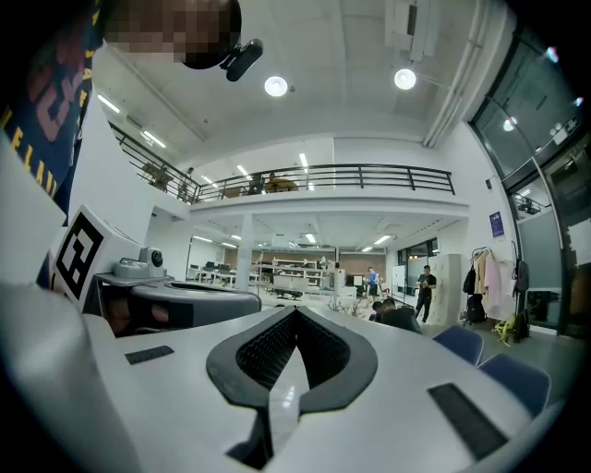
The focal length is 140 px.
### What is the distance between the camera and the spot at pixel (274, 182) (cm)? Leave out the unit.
358.8

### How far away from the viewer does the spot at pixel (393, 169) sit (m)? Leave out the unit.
2.866

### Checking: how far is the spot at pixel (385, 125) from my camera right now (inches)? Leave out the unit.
115.4

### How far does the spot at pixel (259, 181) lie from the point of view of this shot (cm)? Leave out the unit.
375.9

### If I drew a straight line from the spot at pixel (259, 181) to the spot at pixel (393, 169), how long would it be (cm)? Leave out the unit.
359.4

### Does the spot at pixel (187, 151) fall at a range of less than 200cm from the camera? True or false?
false

